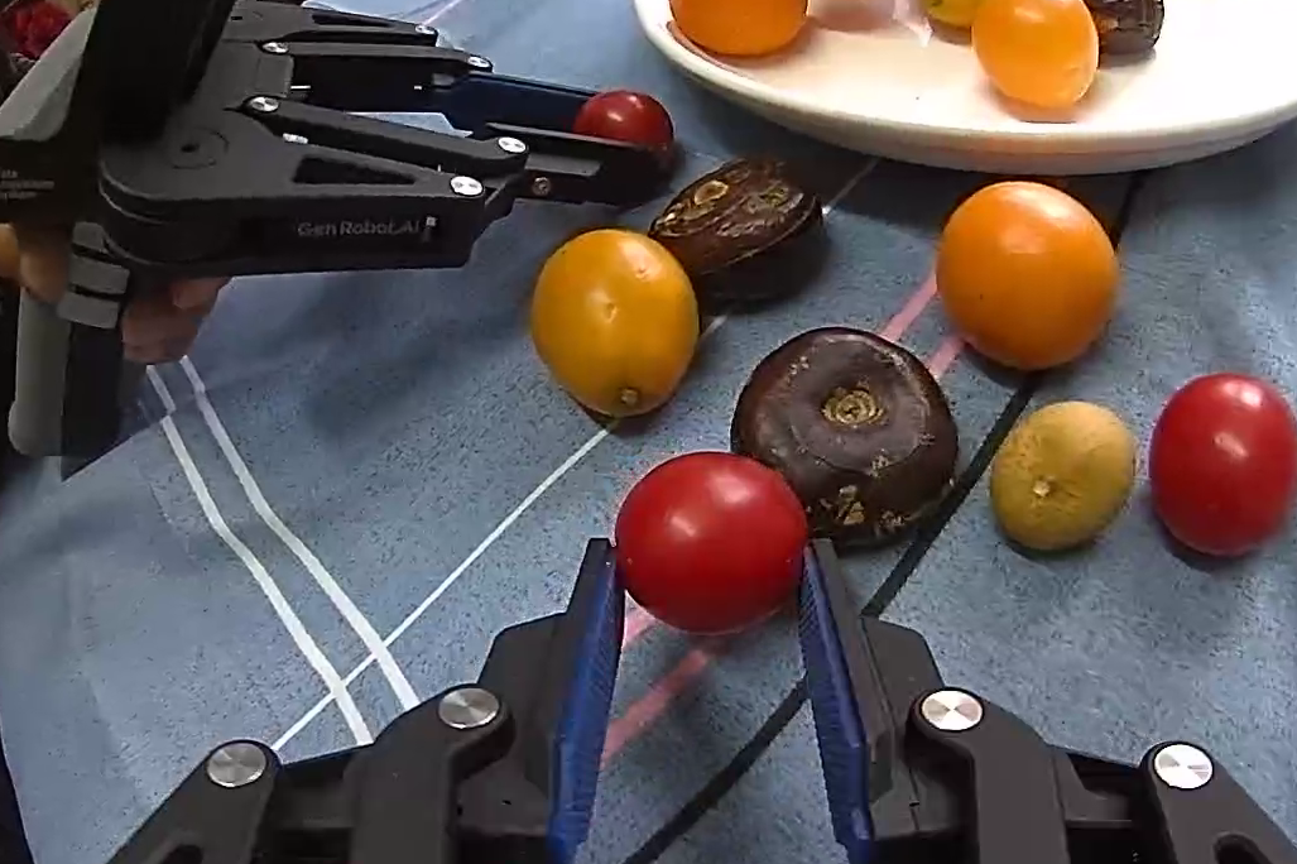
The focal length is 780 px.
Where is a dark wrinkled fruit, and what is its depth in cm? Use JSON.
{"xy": [836, 409], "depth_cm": 14.0}
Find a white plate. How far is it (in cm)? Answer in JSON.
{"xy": [1264, 22], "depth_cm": 19.6}
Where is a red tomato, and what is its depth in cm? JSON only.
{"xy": [1223, 450], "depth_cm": 11.0}
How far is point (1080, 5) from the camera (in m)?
0.176
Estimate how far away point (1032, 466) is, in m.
0.123
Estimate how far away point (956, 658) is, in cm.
12.4
